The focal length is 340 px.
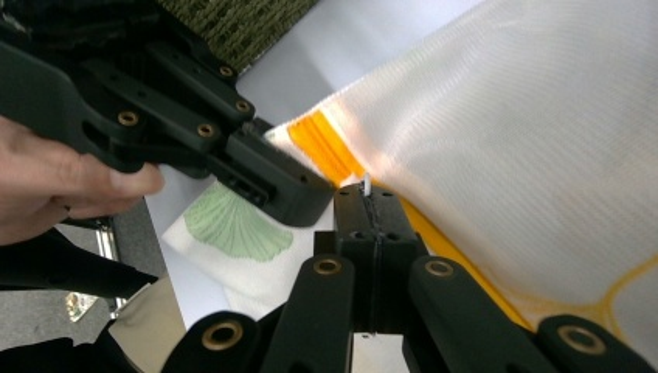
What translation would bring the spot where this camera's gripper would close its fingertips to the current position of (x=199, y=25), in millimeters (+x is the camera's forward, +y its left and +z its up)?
(84, 84, 103)

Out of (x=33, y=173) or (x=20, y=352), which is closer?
(x=33, y=173)

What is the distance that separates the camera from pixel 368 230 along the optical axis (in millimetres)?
78

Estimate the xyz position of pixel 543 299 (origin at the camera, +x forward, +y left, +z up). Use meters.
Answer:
(0.118, -0.077, -0.039)

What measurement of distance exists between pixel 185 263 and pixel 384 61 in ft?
0.564

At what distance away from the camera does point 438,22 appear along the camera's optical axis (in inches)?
7.06

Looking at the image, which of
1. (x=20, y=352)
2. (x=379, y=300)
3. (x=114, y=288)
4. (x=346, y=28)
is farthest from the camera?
(x=114, y=288)

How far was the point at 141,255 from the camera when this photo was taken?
111.0 cm

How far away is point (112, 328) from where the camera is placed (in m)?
0.341

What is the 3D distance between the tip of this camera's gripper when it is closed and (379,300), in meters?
0.041

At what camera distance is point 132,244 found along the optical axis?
3.758ft

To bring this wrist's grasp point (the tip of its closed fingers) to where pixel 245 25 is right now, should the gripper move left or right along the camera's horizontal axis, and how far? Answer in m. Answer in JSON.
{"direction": "left", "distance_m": 0.061}

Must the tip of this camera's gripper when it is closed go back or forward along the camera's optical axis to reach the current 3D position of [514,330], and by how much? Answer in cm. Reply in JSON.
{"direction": "back", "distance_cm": 6.2}

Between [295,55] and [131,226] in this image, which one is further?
[131,226]

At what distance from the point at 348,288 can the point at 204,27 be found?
194 millimetres

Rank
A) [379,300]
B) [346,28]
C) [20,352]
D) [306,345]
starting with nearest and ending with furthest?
[306,345]
[379,300]
[346,28]
[20,352]

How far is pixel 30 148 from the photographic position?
114 millimetres

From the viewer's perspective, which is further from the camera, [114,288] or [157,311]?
[114,288]

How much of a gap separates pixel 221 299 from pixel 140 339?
0.192 metres

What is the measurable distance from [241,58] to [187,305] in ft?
0.536

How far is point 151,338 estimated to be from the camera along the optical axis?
0.317 meters

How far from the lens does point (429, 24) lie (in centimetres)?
18.1

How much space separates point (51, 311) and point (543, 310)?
1.303m

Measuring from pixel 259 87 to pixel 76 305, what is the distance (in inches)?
42.15

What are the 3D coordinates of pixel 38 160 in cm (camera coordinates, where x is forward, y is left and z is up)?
(11.4, 9.9, 0.9)

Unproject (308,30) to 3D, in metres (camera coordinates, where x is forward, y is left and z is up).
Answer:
(0.223, 0.013, 0.104)

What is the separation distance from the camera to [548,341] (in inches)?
2.01
